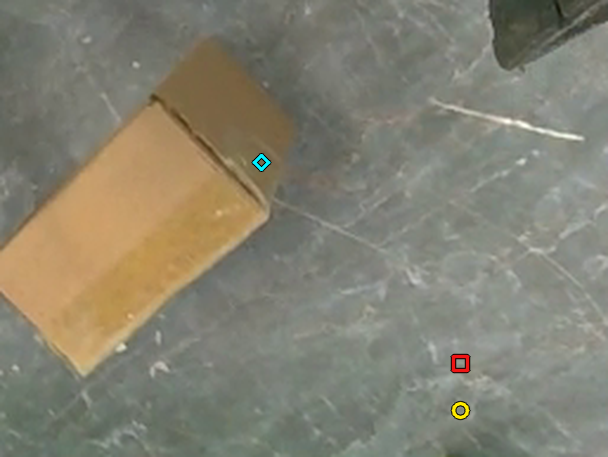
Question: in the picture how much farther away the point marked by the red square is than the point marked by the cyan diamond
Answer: 11.1 cm

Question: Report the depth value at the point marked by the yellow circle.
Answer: 48.9 cm

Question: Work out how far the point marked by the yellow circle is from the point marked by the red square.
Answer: 2.8 cm

